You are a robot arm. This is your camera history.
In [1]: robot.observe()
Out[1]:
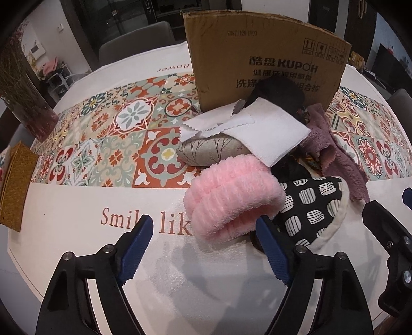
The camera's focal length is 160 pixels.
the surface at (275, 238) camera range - 8.2 centimetres
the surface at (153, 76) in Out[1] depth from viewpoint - 33.6 centimetres
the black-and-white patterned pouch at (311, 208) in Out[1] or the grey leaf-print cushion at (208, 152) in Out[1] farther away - The grey leaf-print cushion
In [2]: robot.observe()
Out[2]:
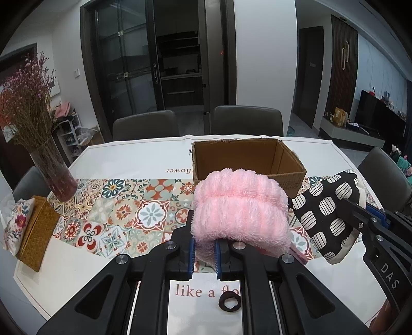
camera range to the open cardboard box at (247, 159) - 42.5 centimetres
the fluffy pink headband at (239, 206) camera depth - 9.0 centimetres
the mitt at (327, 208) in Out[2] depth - 11.2 centimetres
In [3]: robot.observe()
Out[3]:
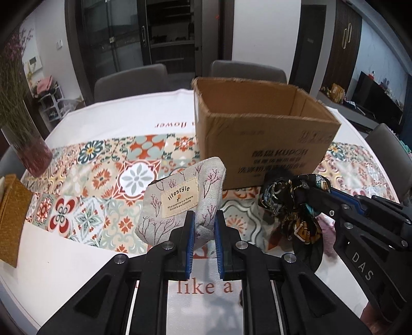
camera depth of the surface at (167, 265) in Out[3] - 6.8 centimetres
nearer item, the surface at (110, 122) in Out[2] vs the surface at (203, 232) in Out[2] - The surface at (203, 232) in Out[2]
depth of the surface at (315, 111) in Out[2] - 233.5 centimetres
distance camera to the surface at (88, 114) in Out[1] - 31.1 centimetres
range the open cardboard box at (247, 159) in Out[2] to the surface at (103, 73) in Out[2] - 183.2 centimetres
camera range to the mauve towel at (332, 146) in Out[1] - 14.5 centimetres
